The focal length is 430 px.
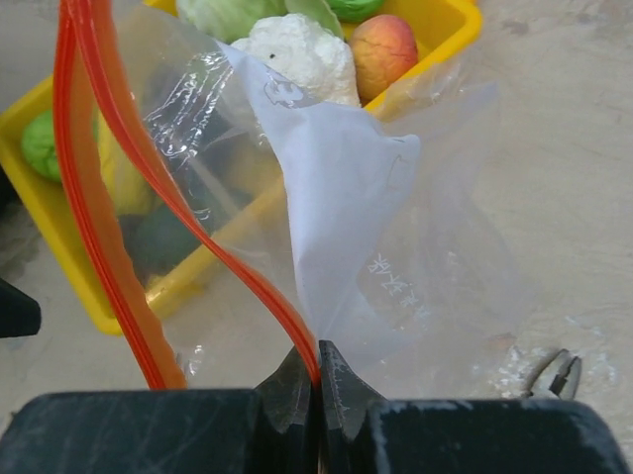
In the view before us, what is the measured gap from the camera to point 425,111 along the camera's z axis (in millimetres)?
344

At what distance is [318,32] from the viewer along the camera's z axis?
1.058 feet

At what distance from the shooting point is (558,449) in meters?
0.031

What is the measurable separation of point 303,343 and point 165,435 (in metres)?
0.092

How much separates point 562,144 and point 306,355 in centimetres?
32.3

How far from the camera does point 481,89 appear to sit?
37.2 centimetres

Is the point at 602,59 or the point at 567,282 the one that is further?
the point at 602,59

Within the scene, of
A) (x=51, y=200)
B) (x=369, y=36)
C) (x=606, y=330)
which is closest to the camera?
(x=606, y=330)

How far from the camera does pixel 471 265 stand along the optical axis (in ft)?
1.084

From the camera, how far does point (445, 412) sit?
33 millimetres

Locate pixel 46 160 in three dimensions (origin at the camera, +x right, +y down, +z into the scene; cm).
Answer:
(-23.1, -6.5, 36.8)

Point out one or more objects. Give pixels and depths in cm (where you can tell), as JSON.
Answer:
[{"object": "clear bag", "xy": [370, 218]}, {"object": "orange-red fruit", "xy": [382, 45], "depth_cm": 33.6}]

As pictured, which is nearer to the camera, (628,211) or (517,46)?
(628,211)

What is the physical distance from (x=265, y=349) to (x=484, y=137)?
252mm

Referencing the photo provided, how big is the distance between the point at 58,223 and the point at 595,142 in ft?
1.449

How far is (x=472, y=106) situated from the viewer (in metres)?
0.364

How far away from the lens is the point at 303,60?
12.30 inches

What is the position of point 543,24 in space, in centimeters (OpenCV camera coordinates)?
(20.4, -19.1, 38.2)
